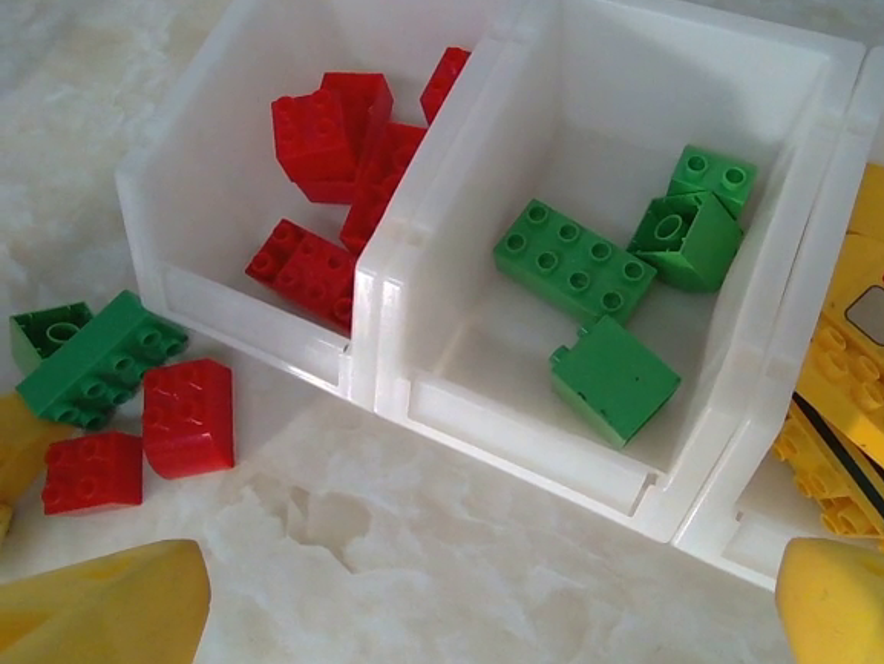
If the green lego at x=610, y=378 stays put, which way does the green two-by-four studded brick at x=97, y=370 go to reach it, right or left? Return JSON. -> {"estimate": "right"}
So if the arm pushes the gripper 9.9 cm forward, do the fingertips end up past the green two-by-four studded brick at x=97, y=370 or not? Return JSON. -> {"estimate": false}
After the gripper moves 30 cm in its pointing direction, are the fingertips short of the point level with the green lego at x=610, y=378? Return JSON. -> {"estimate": false}
